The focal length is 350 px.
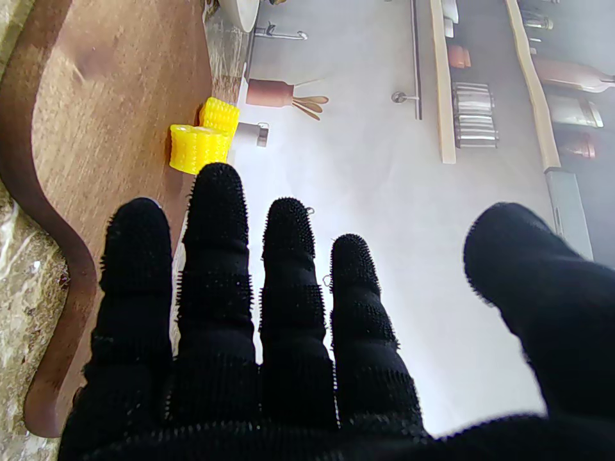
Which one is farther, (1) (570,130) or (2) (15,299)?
(1) (570,130)

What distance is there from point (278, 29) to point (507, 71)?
51.3 cm

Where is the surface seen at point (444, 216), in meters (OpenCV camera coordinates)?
(0.260, -0.026, 0.671)

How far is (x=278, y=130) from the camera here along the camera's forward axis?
72.6 centimetres

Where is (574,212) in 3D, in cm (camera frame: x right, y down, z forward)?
(50.7, -3.4, 67.0)

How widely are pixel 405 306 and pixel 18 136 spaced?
1.948 ft

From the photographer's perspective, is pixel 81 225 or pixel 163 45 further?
pixel 163 45

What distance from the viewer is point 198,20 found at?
1.047 feet

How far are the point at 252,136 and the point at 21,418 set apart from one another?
629 millimetres

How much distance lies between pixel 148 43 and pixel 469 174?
0.632 meters

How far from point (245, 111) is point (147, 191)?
538 millimetres

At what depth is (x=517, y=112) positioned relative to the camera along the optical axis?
731 mm

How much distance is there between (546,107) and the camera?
2.405 ft

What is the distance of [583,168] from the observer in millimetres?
694

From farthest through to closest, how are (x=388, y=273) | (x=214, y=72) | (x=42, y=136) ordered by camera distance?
(x=388, y=273), (x=214, y=72), (x=42, y=136)

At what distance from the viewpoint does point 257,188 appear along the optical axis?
69.0 centimetres

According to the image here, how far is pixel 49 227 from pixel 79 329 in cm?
5.7

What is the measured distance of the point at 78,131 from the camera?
0.160 m

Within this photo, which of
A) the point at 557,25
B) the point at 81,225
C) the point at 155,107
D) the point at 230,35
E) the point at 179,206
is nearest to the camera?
the point at 81,225

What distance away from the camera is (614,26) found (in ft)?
2.610

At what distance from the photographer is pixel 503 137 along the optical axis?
2.347 ft

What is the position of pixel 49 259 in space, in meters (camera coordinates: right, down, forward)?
(-0.127, 0.014, 0.168)

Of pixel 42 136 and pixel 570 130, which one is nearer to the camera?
pixel 42 136
